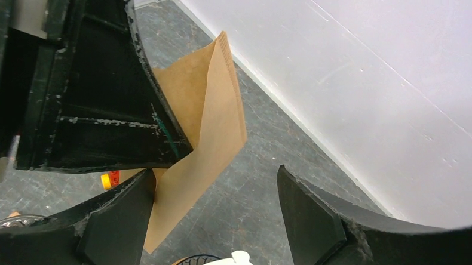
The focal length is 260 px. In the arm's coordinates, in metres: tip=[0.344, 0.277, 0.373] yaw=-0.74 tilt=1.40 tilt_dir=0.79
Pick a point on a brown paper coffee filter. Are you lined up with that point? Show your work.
Brown paper coffee filter: pixel (205, 131)
Spot straight below the gripper: (211, 180)
Offset right in the picture: about -0.009 m
Offset up in the picture: about 0.019 m
Picture right, in the arm's axes = (cos(yaw), sin(yaw)) = (cos(-0.74), sin(-0.74)) = (0.738, -0.674)
Picture up, in the arm's axes = (-sin(yaw), cos(yaw)) = (0.674, 0.738)
Move = offset right * picture right + offset up * picture up = -0.009 * (0.738, -0.674) + 0.019 * (0.674, 0.738) = (0.006, 0.020) m
Target = tip + move = (0.344, 0.277) + (0.006, 0.020) = (0.350, 0.297) m
Length of the move = sqrt(0.006^2 + 0.020^2) = 0.021 m
Lined up (within 0.02 m)? 0.021 >= 0.02, so no
